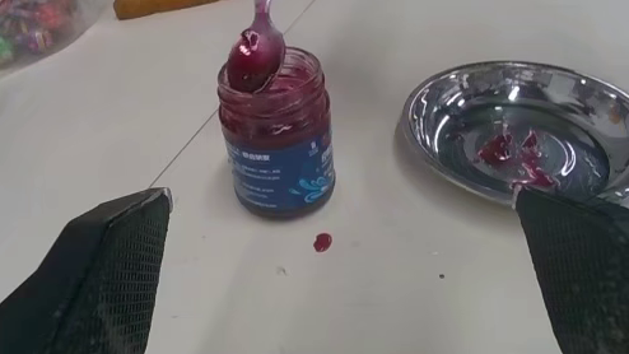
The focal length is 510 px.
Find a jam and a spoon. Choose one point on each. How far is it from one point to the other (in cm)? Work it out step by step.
Jam: at (276, 98), depth: about 23.8 cm
Spoon: at (264, 14), depth: about 24.7 cm
Offset in the image plane: about 4.3 cm
Depth offset = 24.7 - 23.8 = 0.9 cm
Total distance = sqrt(offset in the image plane^2 + depth offset^2) = sqrt(4.3^2 + 0.9^2) = 4.4 cm
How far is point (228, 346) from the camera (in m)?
0.224
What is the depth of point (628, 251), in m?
0.068
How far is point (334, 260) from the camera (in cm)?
25.8
